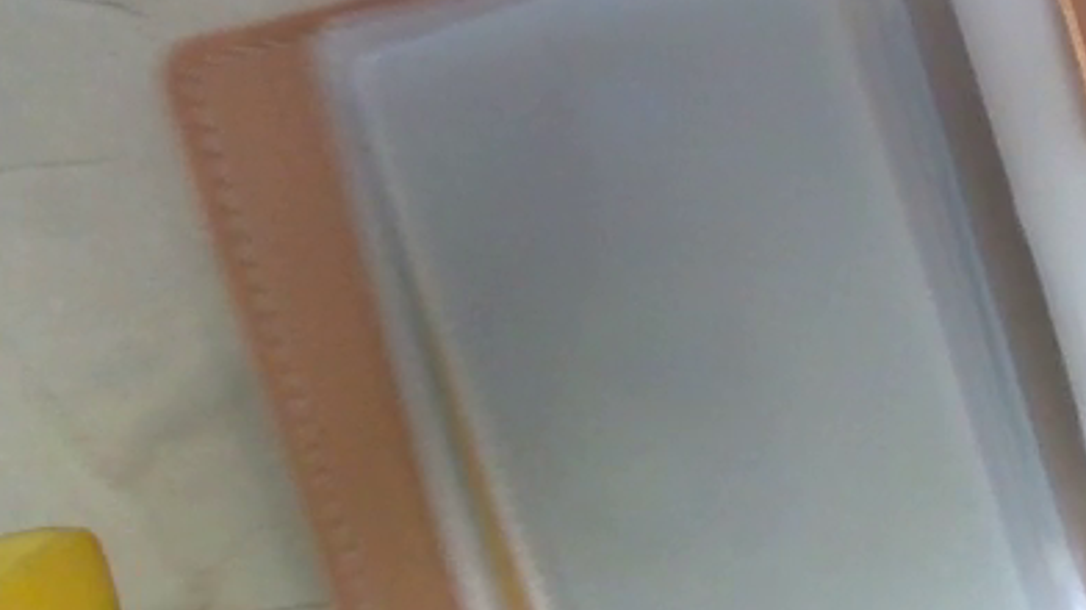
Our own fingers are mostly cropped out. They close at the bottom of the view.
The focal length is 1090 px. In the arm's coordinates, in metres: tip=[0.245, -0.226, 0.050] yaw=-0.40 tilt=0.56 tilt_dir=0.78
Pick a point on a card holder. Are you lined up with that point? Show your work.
Card holder: pixel (832, 289)
Spot straight below the gripper: (604, 519)
Gap right in the picture ~ 0.025 m
Gap up in the picture ~ 0.025 m
Picture right, in the arm's axes = (cos(yaw), sin(yaw)) = (cos(-0.40), sin(-0.40)) = (0.921, -0.389)
Picture up, in the arm's axes = (-sin(yaw), cos(yaw)) = (0.389, 0.921)
Move = gap right * picture right + gap up * picture up = 0.025 * (0.921, -0.389) + 0.025 * (0.389, 0.921) = (0.033, 0.013) m
New position = tip + move = (0.245, -0.226) + (0.033, 0.013) = (0.278, -0.213) m
Length of the move = sqrt(0.033**2 + 0.013**2) = 0.035 m
Lined up (within 0.02 m)? 0.035 >= 0.02, so no
